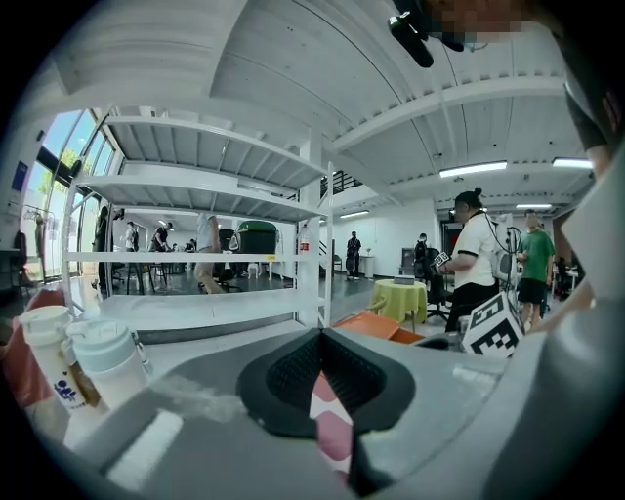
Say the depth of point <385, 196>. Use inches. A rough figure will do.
137in

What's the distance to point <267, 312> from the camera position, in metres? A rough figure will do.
1.00m

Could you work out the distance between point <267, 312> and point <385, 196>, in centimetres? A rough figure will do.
379cm

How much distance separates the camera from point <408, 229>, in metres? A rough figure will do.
3.86m

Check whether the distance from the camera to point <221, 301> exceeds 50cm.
yes

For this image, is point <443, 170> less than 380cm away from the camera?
yes

